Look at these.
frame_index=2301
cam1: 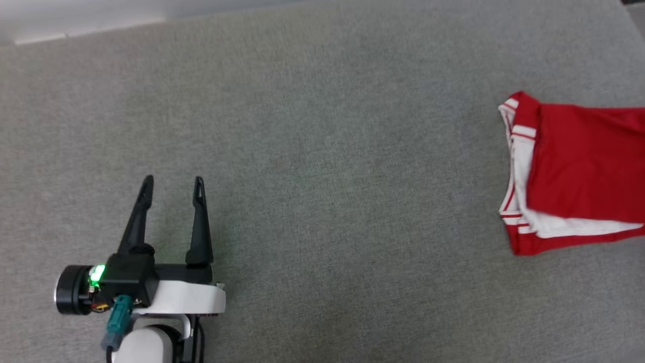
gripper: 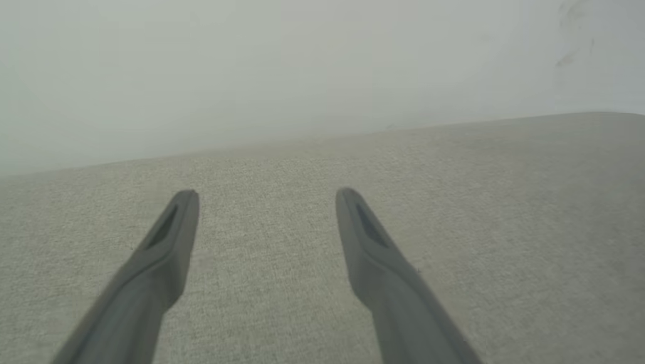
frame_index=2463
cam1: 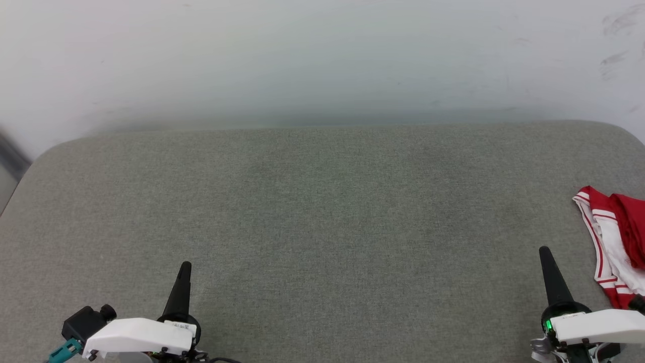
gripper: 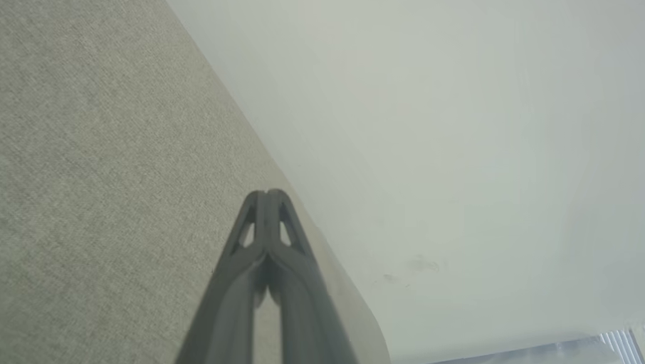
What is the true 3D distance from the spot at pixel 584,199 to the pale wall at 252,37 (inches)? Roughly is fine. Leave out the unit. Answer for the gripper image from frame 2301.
17

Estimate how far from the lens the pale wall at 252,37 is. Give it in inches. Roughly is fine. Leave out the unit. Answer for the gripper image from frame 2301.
19

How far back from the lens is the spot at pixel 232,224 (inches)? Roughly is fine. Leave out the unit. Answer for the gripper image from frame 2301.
9

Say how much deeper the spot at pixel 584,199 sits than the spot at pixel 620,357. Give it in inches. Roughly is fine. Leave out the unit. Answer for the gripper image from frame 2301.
5

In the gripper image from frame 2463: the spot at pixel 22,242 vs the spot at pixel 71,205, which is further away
spot at pixel 71,205

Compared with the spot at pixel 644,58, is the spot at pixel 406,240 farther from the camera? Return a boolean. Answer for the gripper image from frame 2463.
true

